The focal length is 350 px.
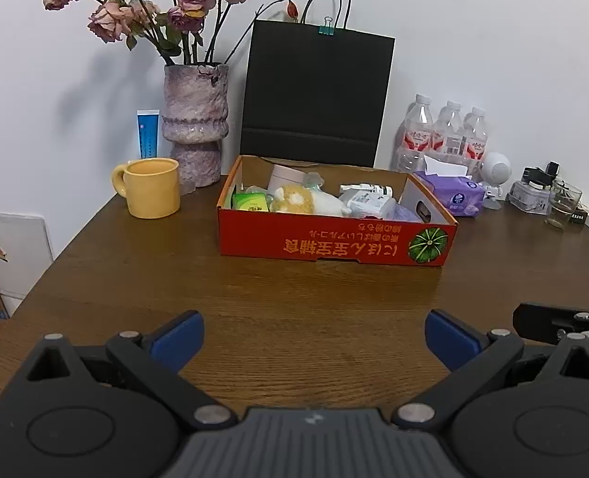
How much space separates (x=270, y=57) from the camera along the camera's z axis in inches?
21.63

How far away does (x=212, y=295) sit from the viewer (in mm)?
393

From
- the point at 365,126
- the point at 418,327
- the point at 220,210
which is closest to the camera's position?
the point at 418,327

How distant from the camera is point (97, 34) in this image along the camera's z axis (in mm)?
405

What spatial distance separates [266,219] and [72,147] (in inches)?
24.66

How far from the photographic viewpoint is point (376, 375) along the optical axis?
12.11 inches

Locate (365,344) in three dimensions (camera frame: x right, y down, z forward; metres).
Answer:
(0.073, 0.110, 0.344)

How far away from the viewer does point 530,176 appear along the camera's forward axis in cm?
76.3

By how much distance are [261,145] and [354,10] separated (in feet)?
1.154

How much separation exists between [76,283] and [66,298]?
0.095ft

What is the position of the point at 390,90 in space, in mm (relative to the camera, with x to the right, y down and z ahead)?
(205, -324, 690)

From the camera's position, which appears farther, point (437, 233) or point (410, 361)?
point (437, 233)

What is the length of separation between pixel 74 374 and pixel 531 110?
98.3 centimetres

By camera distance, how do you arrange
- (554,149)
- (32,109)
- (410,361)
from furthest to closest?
(554,149)
(32,109)
(410,361)

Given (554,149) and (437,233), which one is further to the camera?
(554,149)

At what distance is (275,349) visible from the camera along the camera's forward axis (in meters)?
0.329

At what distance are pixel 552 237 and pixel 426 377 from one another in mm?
579

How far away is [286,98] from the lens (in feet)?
1.916

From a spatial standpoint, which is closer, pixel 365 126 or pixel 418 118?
pixel 365 126

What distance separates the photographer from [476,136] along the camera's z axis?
2.274 ft

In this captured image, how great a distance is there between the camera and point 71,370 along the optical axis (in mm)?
70

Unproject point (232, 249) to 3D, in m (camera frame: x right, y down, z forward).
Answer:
(-0.083, 0.015, 0.462)

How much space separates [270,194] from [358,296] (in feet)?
0.775
